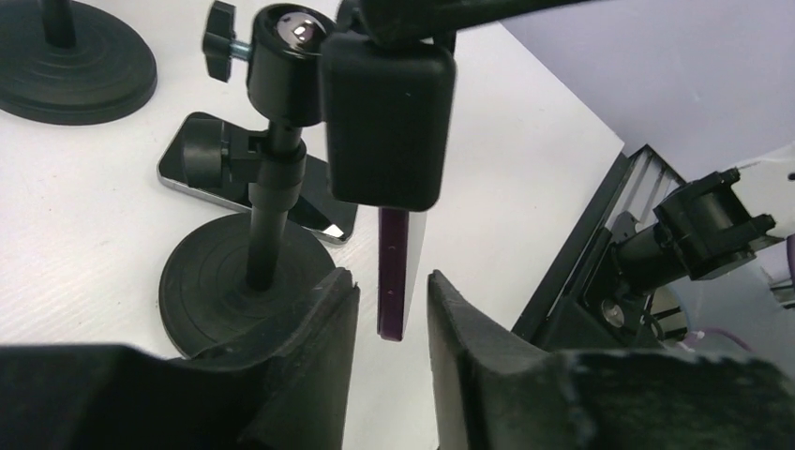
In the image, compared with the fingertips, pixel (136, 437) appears lower.
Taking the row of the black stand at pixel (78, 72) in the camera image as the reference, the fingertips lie below it.
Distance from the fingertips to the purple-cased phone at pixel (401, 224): 5 centimetres.
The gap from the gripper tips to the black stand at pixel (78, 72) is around 28 centimetres.
